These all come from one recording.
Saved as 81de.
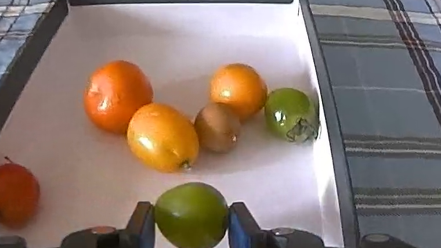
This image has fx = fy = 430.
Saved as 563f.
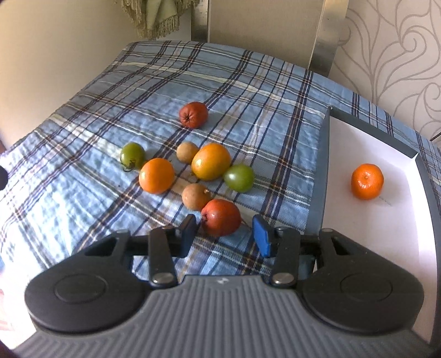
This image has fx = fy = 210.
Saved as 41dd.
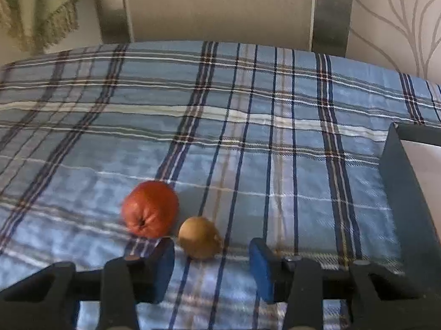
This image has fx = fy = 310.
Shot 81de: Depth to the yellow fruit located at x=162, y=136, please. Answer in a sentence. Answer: The yellow fruit located at x=162, y=136 appears at a camera distance of 202 millimeters.
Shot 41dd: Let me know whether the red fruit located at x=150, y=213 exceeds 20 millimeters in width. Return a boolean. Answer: true
